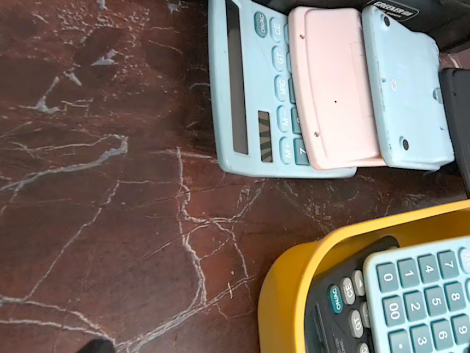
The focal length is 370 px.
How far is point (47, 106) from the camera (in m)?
0.202
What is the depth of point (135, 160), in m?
0.223
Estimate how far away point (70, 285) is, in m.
0.192
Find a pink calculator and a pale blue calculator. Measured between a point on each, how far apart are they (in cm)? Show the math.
Pink calculator: at (329, 69), depth ≈ 27.9 cm
Pale blue calculator: at (260, 144), depth ≈ 24.6 cm
Difference across the image ≈ 7.3 cm
Depth difference = 27.9 − 24.6 = 3.3 cm
Total distance = √(difference across the image² + depth difference²) = √(7.3² + 3.3²) = 8.0 cm
